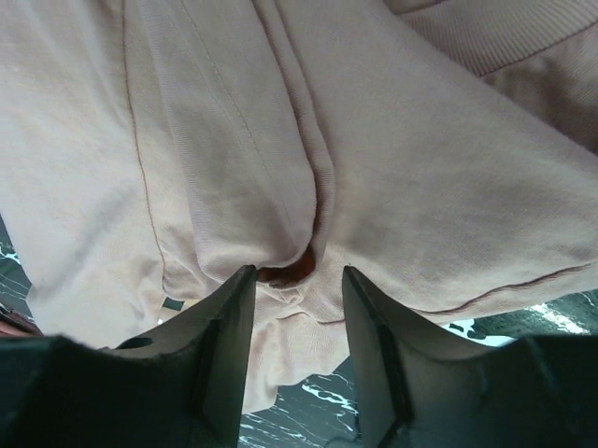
(1) Pick the nearer of the surface at <172, 235> and the surface at <10, 285>.
Solution: The surface at <172, 235>
(2) Is the separation between the surface at <91, 275> and the camera under 44 cm? (Y/N)
Solution: Y
(3) How far from the surface at <552, 296> is the surface at <172, 235> in cm?
Solution: 17.2 cm
(4) Along the viewing direction, how far away is the surface at <552, 296> in cm?
Solution: 12.5 cm
(5) Tell me how far into the scene the surface at <422, 242> sits, measured from the camera. Use cm.
Solution: 13.4 cm
(6) What's the depth of the surface at <347, 203> in this frame in cm?
Solution: 13.9 cm
(7) Distance of the surface at <380, 371> from the lens in cm?
Solution: 8.3 cm
